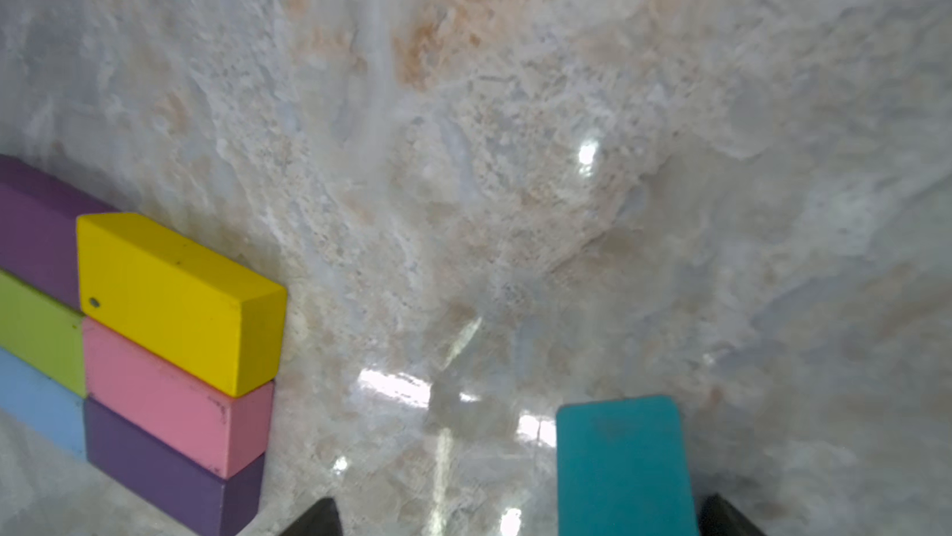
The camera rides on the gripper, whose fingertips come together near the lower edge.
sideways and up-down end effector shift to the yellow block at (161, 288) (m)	0.104 to the left; 0.041 up
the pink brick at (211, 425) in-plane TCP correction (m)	0.096 to the left; 0.003 up
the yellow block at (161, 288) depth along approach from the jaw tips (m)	0.035
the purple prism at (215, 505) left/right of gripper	left
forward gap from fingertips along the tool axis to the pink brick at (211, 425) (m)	0.025
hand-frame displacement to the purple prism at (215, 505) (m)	0.102 to the left; 0.025 down; 0.021 forward
